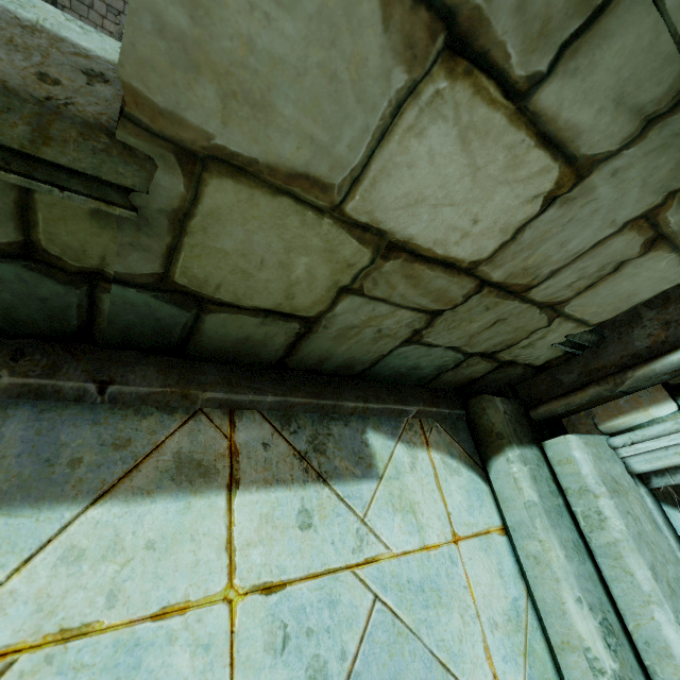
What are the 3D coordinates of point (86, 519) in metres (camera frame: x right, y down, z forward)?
(-0.70, 0.49, 0.94)

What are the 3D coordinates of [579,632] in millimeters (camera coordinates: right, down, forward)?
(1010, 1234, 1434)

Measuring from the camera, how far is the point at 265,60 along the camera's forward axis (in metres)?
0.55

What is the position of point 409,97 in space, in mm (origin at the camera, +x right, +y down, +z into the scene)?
(130, -452, 633)

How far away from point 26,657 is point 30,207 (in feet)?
3.25

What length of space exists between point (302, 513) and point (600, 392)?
66.1 inches

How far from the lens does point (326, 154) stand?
0.69 meters

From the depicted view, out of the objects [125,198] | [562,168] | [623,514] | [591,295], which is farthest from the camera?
[623,514]

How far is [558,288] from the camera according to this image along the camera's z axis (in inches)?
50.7

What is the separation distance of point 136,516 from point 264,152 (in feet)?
3.44

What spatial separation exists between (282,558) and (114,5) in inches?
634

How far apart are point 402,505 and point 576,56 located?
1.56m

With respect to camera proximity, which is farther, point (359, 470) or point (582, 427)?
point (582, 427)

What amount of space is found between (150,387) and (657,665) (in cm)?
234

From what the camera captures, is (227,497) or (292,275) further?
(227,497)

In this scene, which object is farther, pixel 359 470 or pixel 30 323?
pixel 359 470

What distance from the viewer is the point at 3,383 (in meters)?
0.96

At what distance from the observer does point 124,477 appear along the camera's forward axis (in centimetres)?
103

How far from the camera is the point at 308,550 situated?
1214 millimetres

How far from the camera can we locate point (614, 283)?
133 cm

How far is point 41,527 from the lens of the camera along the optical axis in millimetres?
885

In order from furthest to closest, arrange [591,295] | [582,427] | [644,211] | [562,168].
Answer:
[582,427] → [591,295] → [644,211] → [562,168]

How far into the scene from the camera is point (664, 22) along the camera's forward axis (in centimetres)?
60
